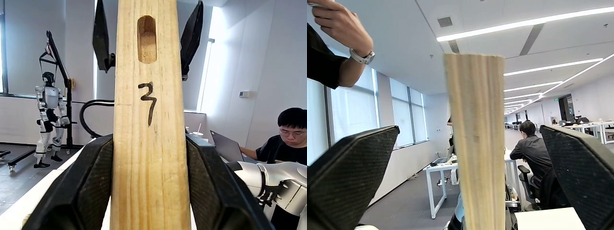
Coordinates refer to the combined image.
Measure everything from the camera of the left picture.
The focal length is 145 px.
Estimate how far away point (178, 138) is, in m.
0.078
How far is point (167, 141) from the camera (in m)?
0.077
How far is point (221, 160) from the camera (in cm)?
6.6
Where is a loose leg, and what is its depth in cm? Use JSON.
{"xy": [149, 144], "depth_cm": 7.7}
